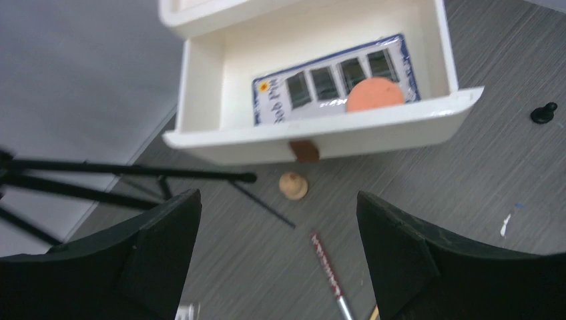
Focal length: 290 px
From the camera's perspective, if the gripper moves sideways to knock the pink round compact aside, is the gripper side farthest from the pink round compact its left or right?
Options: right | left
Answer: left
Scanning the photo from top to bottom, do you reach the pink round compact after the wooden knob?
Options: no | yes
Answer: no
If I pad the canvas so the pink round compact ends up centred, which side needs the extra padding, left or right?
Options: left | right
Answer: right
